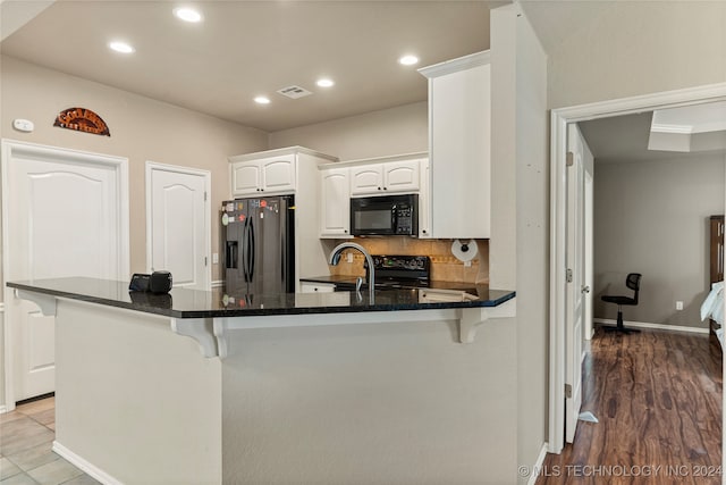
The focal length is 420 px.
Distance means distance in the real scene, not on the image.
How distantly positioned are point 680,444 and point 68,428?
3.67 meters

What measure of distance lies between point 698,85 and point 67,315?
3493 millimetres

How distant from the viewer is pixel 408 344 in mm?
1808

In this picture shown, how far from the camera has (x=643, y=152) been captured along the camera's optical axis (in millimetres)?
5562

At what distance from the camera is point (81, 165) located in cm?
355

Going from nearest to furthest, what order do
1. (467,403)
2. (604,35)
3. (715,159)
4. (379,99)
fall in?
(467,403)
(604,35)
(379,99)
(715,159)

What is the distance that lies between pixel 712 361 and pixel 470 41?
4.29 metres

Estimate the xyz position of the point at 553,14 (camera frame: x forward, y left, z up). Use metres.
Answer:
(2.16, -0.97, 1.16)

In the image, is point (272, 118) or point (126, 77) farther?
point (272, 118)

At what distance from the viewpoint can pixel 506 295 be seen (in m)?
1.82

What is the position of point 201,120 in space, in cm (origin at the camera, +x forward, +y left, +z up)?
(439, 167, 126)

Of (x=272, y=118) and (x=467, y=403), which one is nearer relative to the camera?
(x=467, y=403)

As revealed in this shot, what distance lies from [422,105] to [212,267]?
2.74m

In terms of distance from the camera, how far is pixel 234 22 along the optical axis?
2.57 meters

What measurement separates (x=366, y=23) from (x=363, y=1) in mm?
239

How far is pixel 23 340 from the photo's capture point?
3.25m

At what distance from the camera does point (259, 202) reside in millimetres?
4336

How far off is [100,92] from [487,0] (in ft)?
10.7

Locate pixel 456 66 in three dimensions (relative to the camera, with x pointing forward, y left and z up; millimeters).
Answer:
(2352, -519, 974)

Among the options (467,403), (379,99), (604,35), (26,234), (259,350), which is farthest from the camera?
(379,99)

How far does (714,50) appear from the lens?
2053 millimetres

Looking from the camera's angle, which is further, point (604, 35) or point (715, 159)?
point (715, 159)

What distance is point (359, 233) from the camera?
411 centimetres
